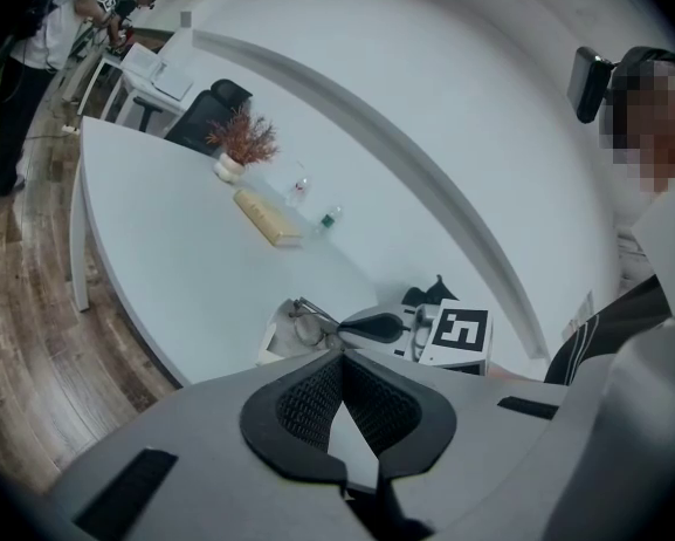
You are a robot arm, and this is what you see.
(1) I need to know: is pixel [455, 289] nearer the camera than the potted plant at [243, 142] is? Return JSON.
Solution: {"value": false}
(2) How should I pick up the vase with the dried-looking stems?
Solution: Grip it gently by the white vase and keep it upright, so the delicate stems don't get damaged.
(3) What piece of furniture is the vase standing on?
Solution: On the white table
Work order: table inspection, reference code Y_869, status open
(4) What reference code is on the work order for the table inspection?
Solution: Y_869
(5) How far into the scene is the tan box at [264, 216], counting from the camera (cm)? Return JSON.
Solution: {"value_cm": 46.3}
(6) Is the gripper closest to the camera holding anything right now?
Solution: No, its black jaws look empty.
